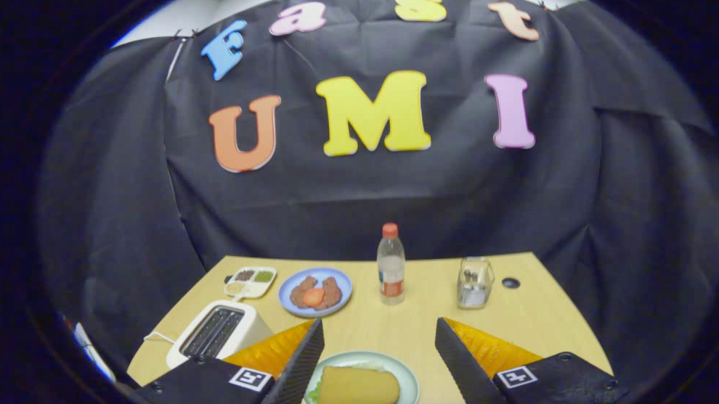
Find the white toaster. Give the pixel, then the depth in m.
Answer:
[218,330], 0.273 m

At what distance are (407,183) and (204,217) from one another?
33.86 inches

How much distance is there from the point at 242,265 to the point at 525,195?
3.541ft

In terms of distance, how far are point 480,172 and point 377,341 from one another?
0.67m

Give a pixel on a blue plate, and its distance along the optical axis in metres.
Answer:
(314, 292), 0.557 metres

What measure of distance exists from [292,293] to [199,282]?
15.65 inches

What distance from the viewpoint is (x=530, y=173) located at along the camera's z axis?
674 mm

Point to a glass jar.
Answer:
(473, 283)

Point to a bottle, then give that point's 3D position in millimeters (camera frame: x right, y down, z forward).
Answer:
[390, 265], at (65, 155, 482)

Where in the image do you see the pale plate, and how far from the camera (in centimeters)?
(407, 392), 25.3 centimeters

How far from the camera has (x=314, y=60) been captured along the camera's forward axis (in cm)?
67.6

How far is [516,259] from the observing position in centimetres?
61.6

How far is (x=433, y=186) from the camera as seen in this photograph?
0.76m

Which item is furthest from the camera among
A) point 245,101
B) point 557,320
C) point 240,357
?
point 245,101

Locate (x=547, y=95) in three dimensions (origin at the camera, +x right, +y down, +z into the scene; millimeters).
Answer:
(662, -482, 548)

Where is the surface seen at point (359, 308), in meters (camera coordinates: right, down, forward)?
(-0.006, 0.297, 0.517)

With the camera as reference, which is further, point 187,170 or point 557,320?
point 187,170

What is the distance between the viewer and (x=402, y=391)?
0.844 feet

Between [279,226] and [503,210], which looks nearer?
[503,210]

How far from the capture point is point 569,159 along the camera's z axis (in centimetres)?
60.0

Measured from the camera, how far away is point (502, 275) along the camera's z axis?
55.1 centimetres

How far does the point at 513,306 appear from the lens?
0.43m
